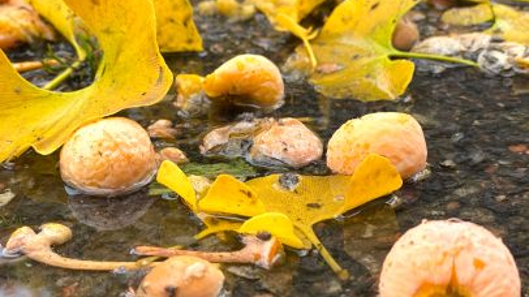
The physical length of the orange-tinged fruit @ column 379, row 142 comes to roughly 24 mm.
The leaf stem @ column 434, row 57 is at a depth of 398 mm.
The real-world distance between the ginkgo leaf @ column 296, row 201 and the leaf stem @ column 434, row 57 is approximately 101 mm.
